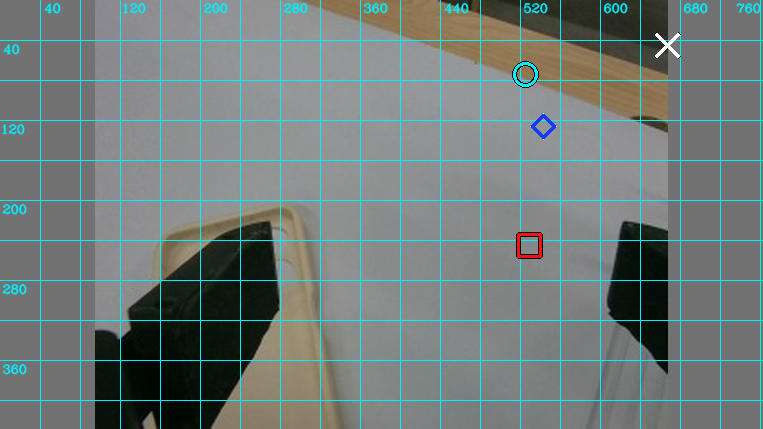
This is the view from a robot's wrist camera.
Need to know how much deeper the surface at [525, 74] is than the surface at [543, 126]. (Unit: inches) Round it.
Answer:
2 in
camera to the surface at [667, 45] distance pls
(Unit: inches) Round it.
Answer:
50 in
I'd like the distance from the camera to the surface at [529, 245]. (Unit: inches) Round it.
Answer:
9 in
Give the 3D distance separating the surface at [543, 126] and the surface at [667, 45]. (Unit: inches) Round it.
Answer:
56 in
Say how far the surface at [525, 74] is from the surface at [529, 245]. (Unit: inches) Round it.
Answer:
7 in
